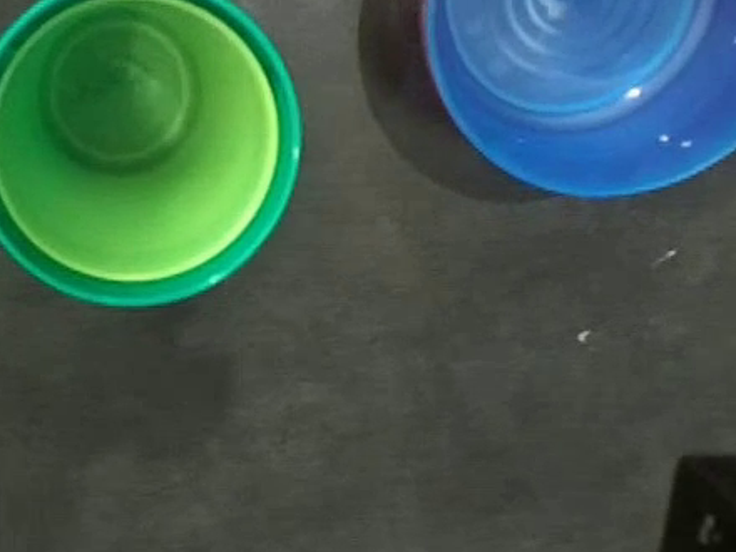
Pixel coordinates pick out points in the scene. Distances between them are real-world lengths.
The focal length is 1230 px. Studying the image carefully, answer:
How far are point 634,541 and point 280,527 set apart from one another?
0.459 feet

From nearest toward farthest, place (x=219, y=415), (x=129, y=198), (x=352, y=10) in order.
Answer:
(x=129, y=198), (x=352, y=10), (x=219, y=415)

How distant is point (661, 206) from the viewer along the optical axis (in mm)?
471

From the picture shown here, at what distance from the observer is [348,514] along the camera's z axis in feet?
1.578

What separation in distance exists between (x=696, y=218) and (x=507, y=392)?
0.295ft

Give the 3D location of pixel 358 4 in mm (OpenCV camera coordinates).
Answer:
(-5, -91, 428)

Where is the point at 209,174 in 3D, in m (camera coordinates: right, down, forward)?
(-0.048, -0.031, 0.370)

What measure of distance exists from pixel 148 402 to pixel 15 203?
0.473 feet

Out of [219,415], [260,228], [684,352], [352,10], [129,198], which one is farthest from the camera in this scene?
[684,352]

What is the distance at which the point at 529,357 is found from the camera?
477mm

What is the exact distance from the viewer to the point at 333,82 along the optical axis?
43.4 cm

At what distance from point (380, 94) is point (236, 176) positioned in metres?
0.103

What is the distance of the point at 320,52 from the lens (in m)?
0.430

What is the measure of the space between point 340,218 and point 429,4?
0.093 meters

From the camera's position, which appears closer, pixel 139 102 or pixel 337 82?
pixel 139 102

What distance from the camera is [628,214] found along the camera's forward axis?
1.540 feet

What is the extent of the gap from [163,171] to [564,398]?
183mm

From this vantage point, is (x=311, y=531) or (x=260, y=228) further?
(x=311, y=531)

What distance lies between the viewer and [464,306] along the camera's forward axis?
18.36 inches

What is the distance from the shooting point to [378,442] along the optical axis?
0.475 metres

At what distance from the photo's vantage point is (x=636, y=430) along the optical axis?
495 mm

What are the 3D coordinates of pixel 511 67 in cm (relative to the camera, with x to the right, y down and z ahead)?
(4.5, -6.9, 43.2)

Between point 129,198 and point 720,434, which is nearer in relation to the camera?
point 129,198
